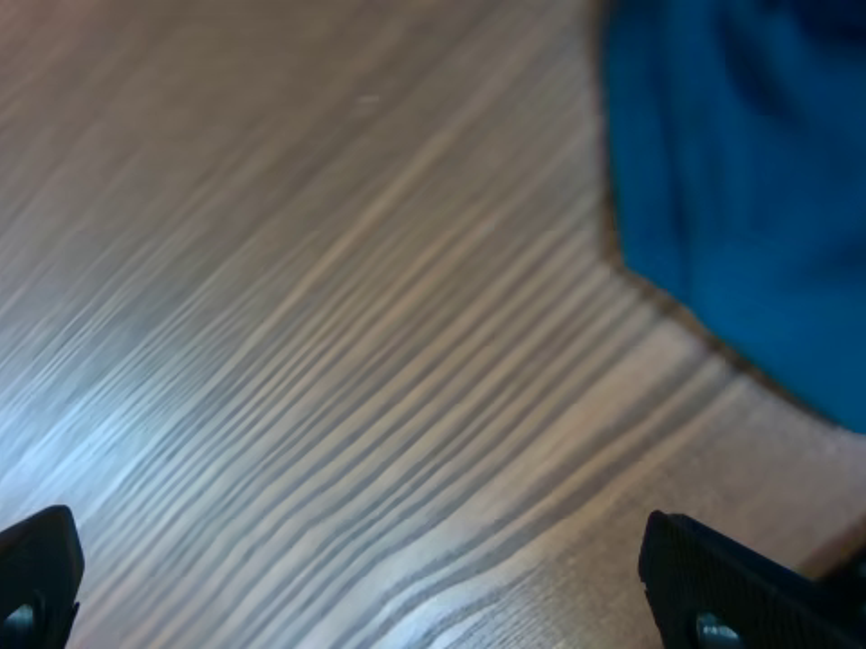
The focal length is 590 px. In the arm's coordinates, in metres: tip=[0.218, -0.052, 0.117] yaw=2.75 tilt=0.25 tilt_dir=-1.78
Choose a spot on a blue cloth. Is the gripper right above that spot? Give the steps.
Blue cloth: at (782, 100)
Going straight down, the gripper lands at: (390, 353)
Offset right in the image ≈ 0.126 m
Offset up in the image ≈ 0.089 m
Image right, in the arm's axes = (cos(yaw), sin(yaw)) = (cos(2.75), sin(2.75)) = (-0.924, 0.382)
Image up, in the arm's axes = (-sin(yaw), cos(yaw)) = (-0.382, -0.924)
Move = offset right * image right + offset up * image up = 0.126 * (-0.924, 0.382) + 0.089 * (-0.382, -0.924) = (-0.150, -0.034) m
Goal = tip + move = (0.218, -0.052) + (-0.150, -0.034) = (0.068, -0.086) m
Length of the move = sqrt((-0.150)^2 + (-0.034)^2) = 0.154 m
Lined up (within 0.02 m)? 0.154 >= 0.02, so no
